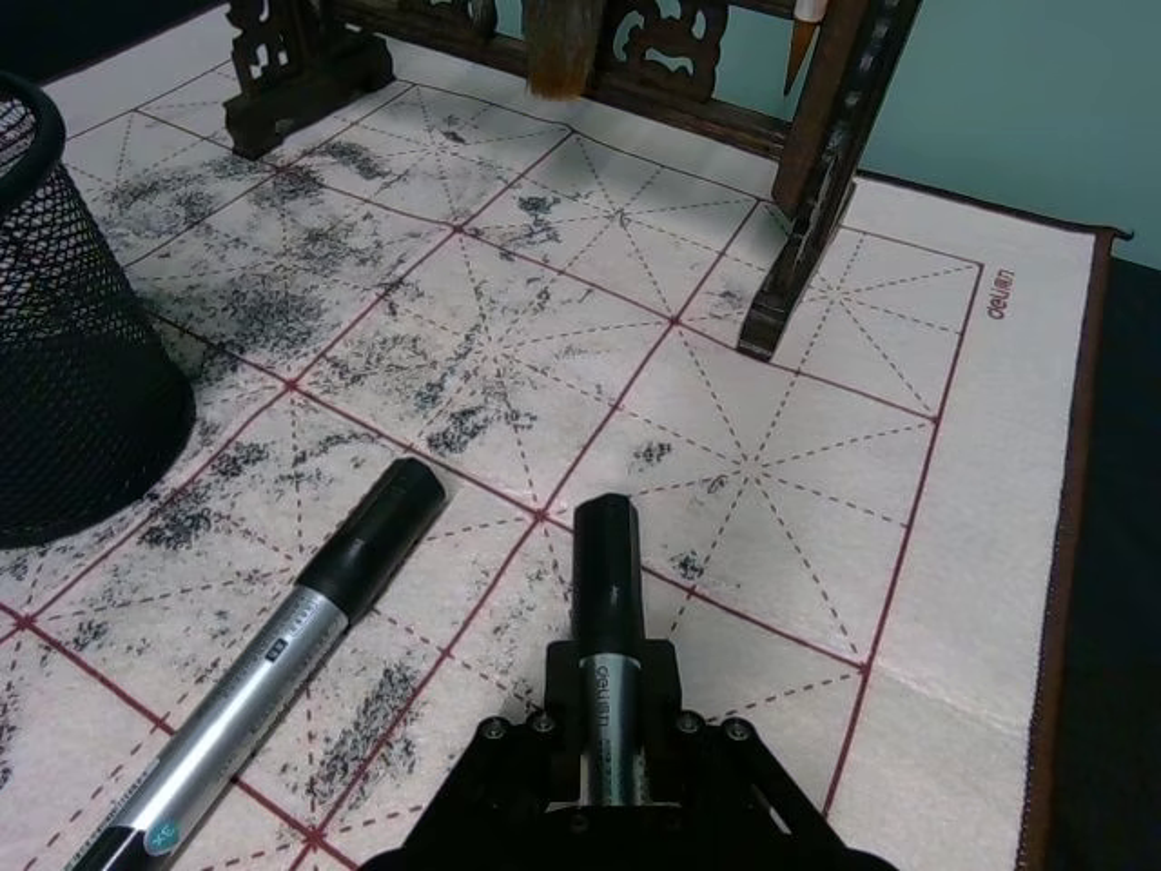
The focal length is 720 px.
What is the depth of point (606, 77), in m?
0.266
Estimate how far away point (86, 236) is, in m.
0.178
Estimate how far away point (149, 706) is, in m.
0.175
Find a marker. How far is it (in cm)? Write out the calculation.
Pixel: (352, 567)
Edge pixels: (238, 660), (289, 701)
Apparent size = √((289 - 238)² + (701 - 660)²) = 65 px
True size ≈ 1.6 cm
Depth = focal length × true size / apparent size = 720 × 1.6 / 65 = 17.7 cm
